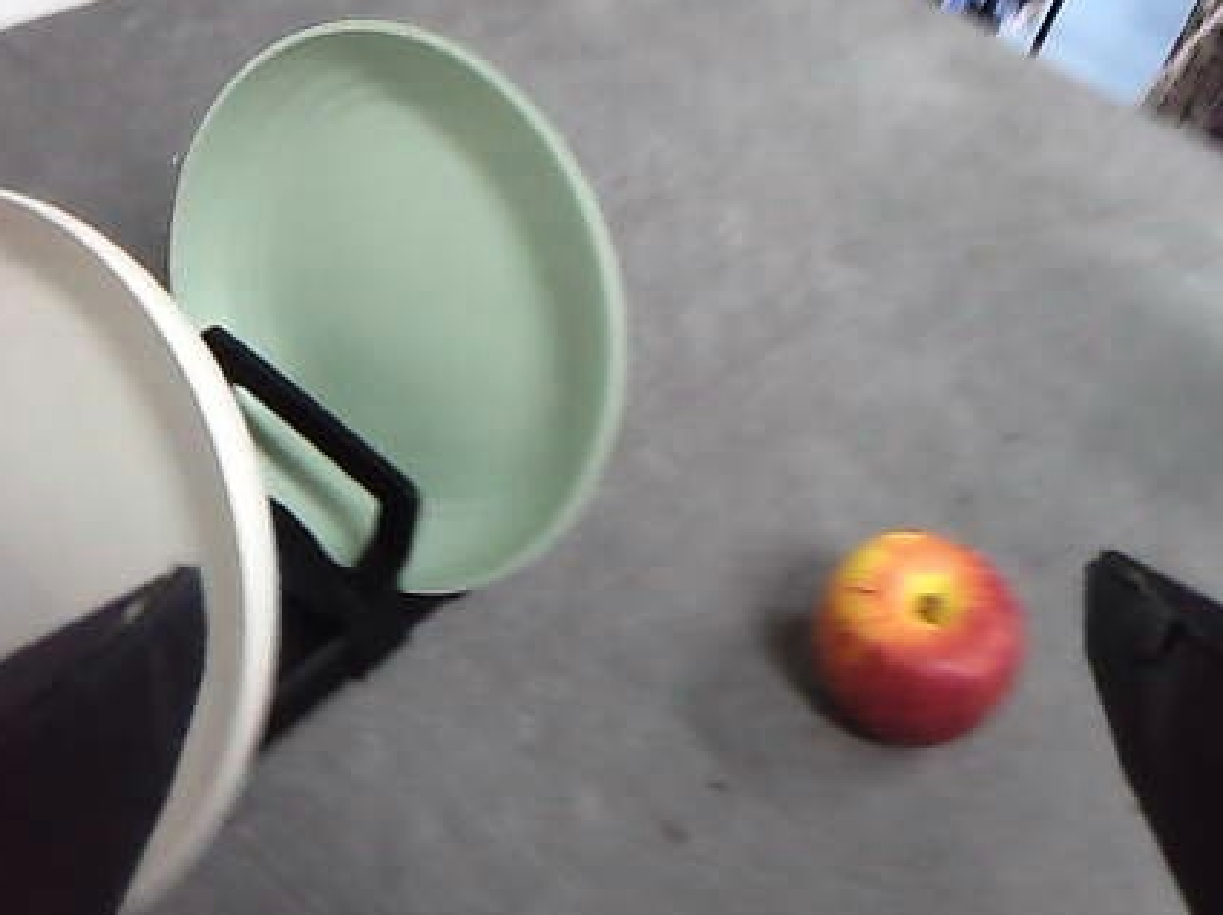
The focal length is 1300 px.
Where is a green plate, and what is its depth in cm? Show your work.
Position in the image: (387, 222)
Endpoints: (246, 66), (586, 495)
Size in pixels = √((586 − 246)² + (495 − 66)²) = 547 px
True size ≈ 19.6 cm
Depth = focal length × true size ÷ size in pixels = 1300 × 19.6 ÷ 547 = 46.6 cm
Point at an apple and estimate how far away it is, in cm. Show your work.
Position in the image: (919, 625)
Endpoints: (884, 740), (950, 541)
Size in pixels = √((950 − 884)² + (740 − 541)²) = 210 px
True size ≈ 7.6 cm
Depth = focal length × true size ÷ size in pixels = 1300 × 7.6 ÷ 210 = 47.0 cm
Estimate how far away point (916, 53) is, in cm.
88.8
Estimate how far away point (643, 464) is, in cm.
57.2
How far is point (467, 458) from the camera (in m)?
0.468
